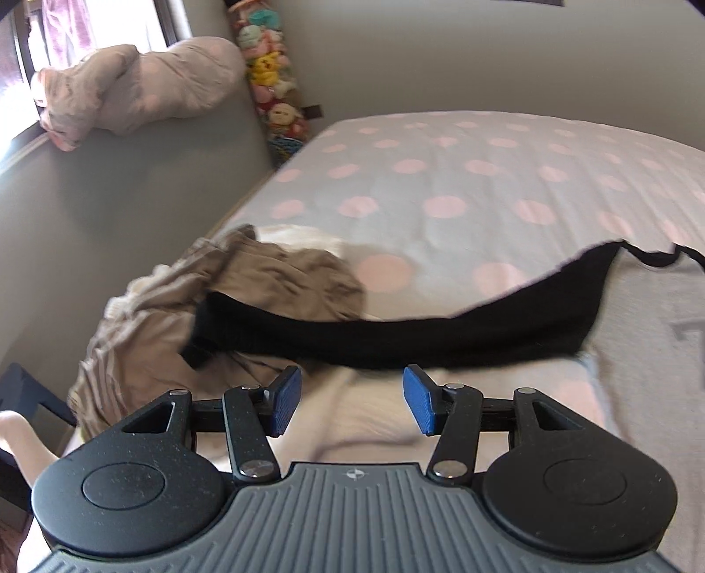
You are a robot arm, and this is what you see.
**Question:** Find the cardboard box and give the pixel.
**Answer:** Not in this picture.

